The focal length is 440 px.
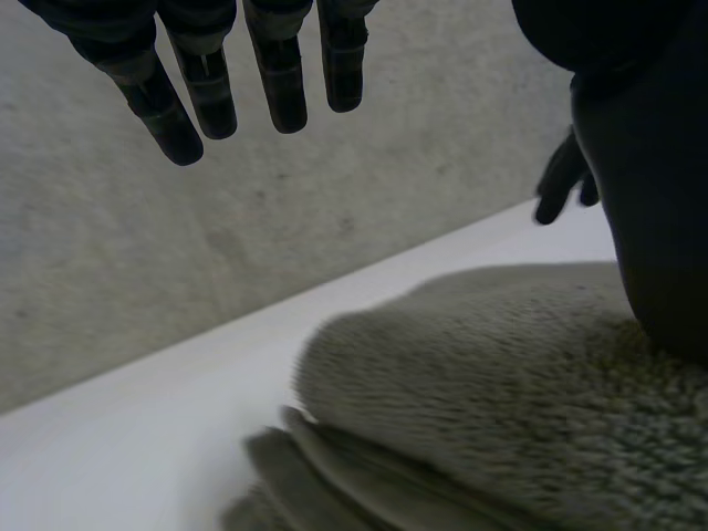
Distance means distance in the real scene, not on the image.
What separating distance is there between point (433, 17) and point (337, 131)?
266mm

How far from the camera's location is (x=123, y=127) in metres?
0.521

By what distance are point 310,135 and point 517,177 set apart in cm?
41.7

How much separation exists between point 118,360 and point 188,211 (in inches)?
8.02

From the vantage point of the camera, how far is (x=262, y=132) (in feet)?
1.957

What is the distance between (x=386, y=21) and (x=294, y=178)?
0.293 metres

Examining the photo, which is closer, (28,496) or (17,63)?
(28,496)

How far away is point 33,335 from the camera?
0.494 metres

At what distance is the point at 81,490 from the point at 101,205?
0.348 metres

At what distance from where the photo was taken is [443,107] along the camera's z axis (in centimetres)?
73.0

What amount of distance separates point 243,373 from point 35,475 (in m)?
0.165

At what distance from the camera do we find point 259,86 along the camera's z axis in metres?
0.589

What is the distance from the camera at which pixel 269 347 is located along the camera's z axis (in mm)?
445

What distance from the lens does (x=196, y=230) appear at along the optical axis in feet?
1.858

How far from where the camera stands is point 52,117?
1.601 feet

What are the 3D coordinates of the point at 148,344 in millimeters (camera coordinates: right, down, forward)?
(-262, 96, 548)

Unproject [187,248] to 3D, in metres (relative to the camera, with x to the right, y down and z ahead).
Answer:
(-0.218, -0.027, 0.563)

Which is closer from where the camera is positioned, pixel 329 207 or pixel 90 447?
pixel 90 447

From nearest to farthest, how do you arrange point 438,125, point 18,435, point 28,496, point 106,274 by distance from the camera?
1. point 28,496
2. point 18,435
3. point 106,274
4. point 438,125

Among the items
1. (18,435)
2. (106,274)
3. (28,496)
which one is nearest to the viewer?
(28,496)

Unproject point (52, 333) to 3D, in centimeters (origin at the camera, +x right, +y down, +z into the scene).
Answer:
(-35.3, 7.5, 50.2)

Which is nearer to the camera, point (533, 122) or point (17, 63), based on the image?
point (17, 63)

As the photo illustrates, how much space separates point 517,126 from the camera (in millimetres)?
808
